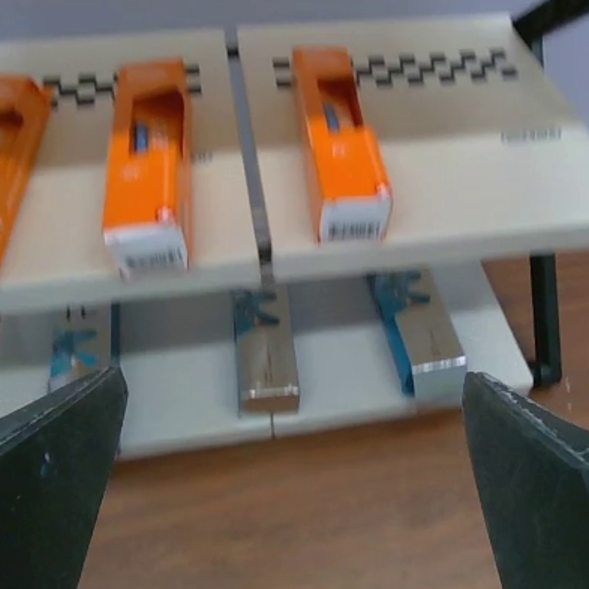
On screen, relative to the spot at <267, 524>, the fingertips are higher.
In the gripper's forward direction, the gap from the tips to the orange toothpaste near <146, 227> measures 0.124 m.
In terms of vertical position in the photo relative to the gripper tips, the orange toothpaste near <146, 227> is further up.
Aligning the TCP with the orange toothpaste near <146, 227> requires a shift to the left.
